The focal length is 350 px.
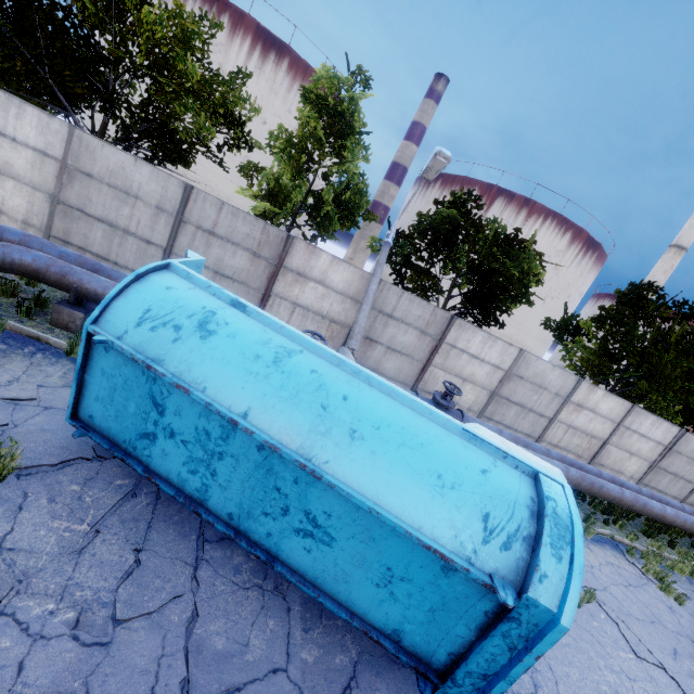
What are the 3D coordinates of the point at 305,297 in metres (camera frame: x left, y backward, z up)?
(1.28, -10.66, 1.52)

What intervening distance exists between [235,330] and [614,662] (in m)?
8.18

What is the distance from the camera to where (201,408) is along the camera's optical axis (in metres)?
3.75

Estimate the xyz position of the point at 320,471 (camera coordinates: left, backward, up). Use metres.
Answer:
(0.26, -3.41, -1.22)

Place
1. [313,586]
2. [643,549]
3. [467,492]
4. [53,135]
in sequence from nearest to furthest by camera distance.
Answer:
[467,492] → [313,586] → [53,135] → [643,549]

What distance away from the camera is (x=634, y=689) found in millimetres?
5492

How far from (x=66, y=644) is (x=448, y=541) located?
3.46 metres

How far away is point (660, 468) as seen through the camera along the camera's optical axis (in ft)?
48.9

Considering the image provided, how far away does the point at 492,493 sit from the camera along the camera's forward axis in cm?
349

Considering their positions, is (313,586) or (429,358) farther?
(429,358)

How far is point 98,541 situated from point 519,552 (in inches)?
171

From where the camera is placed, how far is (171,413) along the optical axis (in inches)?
153

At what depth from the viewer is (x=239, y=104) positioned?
12.8 m

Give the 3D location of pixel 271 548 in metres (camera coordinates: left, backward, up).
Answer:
(0.84, -3.85, -2.23)

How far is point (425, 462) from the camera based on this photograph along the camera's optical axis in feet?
11.7

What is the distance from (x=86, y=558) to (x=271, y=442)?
2.31 metres

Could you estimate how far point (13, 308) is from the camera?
7.11m

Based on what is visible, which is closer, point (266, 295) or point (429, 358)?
point (266, 295)

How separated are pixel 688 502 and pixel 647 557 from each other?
9165mm

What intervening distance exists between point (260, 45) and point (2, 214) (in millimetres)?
69665

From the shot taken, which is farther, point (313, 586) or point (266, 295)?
point (266, 295)

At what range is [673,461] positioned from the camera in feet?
48.6

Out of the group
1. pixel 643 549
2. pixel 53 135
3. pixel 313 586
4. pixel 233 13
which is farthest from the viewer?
pixel 233 13
